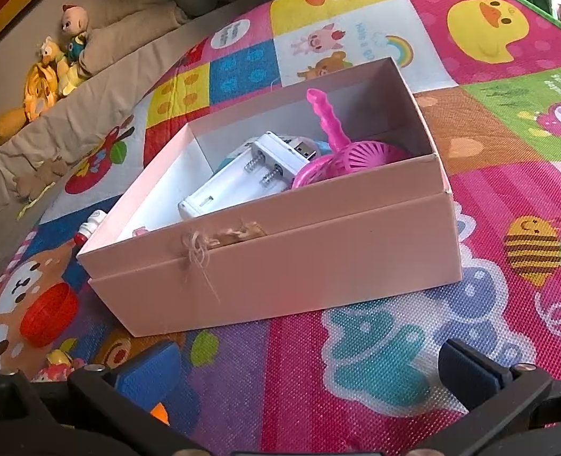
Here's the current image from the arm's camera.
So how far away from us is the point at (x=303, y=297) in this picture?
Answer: 188 millimeters
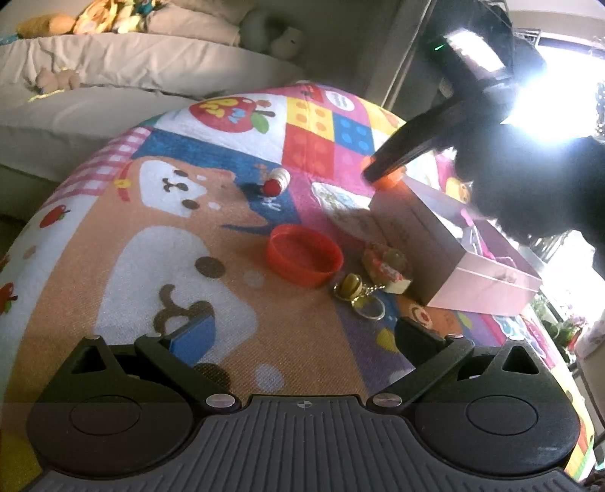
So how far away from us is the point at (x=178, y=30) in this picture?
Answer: 843 millimeters
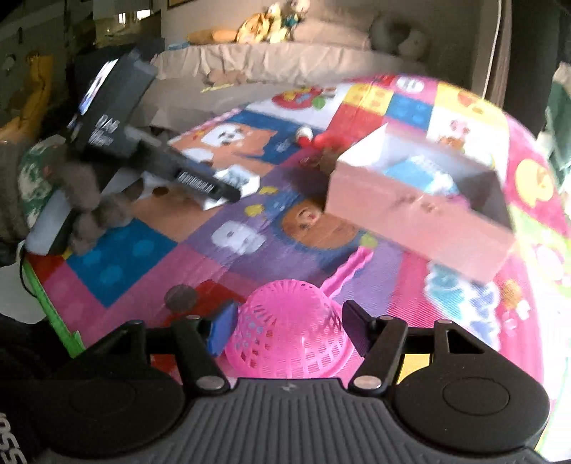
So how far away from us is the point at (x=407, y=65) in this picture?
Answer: 965 millimeters
